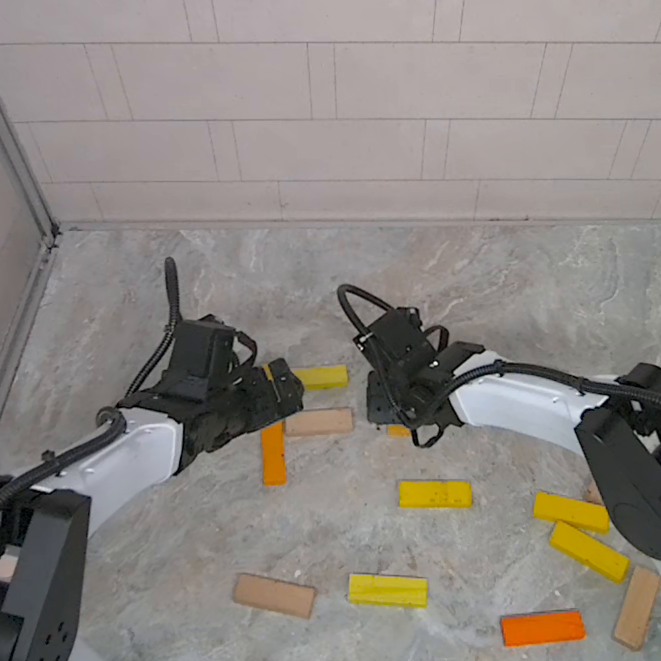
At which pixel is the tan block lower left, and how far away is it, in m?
(268, 593), 0.845 m
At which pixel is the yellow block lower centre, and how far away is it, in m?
(407, 590), 0.848 m
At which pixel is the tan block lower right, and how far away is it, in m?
(637, 604), 0.836 m
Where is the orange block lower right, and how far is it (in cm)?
(516, 628), 82.5 cm
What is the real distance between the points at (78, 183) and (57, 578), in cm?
85.3
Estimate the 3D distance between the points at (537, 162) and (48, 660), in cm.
96.4
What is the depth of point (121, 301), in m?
1.124
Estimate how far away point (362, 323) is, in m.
0.799
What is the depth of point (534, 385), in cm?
63.1
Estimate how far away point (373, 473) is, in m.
0.944
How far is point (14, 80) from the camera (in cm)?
104.3
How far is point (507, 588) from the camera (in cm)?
86.0
